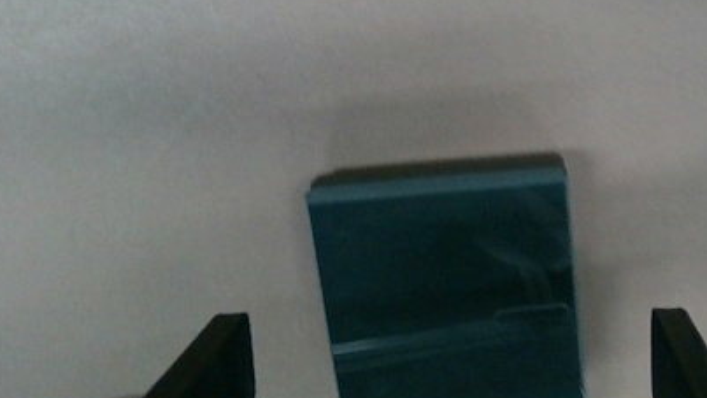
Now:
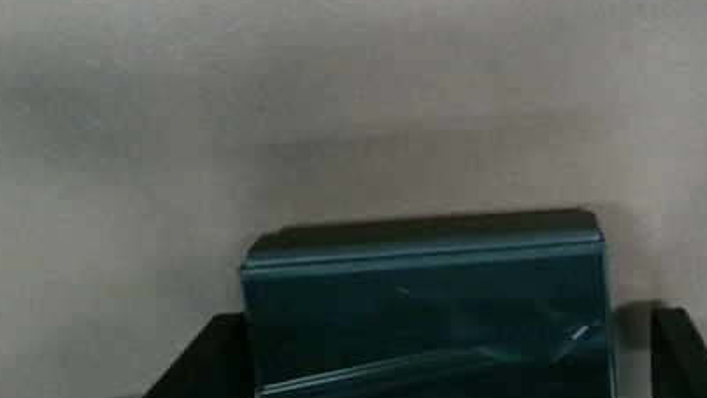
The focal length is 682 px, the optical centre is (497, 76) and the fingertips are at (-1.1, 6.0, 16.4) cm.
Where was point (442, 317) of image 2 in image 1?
[453, 234]
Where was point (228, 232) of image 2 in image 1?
[293, 173]
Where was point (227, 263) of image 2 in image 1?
[292, 198]
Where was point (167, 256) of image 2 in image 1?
[245, 194]
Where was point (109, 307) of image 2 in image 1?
[193, 238]
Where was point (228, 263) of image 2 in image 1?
[294, 198]
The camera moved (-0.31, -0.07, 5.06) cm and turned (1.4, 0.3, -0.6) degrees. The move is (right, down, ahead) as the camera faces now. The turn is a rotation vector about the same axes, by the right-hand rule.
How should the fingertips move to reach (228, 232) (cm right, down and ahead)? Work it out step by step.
In image 1: (293, 173)
Lens distortion: small
Corrected for the turn = (293, 173) rotated by (-1.4, -0.3, 0.6) degrees = (287, 188)
Disparity in x = 287 - 228 = 59 px
Pixels from centre = 287 - 497 = -210 px
Depth = (focal length * move right - pixels from centre * move ahead) / disparity = (682 * (-0.31) - (-210) * 5.06) / 59 = (-211.42 - (-1062.6)) / 59 = 851.18 / 59 = 14.4 cm
Right of the camera = (x - centre x) * depth / focal length = (228 - 497) * 14.4 / 682 = -5.7 cm
Down from the camera = (y - centre y) * depth / focal length = (232 - 76) * 14.4 / 682 = 3.3 cm
Offset = (right, down, depth) - fingertips = (-5.7, 3.3, 14.4) - (-1.1, 6.0, 16.4) = (-4.6, -2.7, -2.0) cm
If I closed now, would that point be between the fingertips? no
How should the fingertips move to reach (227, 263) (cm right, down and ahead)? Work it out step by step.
In image 1: (292, 198)
Lens distortion: small
Corrected for the turn = (292, 198) rotated by (-1.4, -0.3, 0.6) degrees = (286, 213)
Disparity in x = 286 - 227 = 59 px
Pixels from centre = 286 - 497 = -211 px
Depth = (focal length * move right - pixels from centre * move ahead) / disparity = (682 * (-0.31) - (-211) * 5.06) / 59 = (-211.42 - (-1067.66)) / 59 = 856.24 / 59 = 14.5 cm
Right of the camera = (x - centre x) * depth / focal length = (227 - 497) * 14.5 / 682 = -5.7 cm
Down from the camera = (y - centre y) * depth / focal length = (263 - 76) * 14.5 / 682 = 4.0 cm
Offset = (right, down, depth) - fingertips = (-5.7, 4.0, 14.5) - (-1.1, 6.0, 16.4) = (-4.6, -2.0, -1.9) cm
If I closed now, would that point be between the fingertips? no
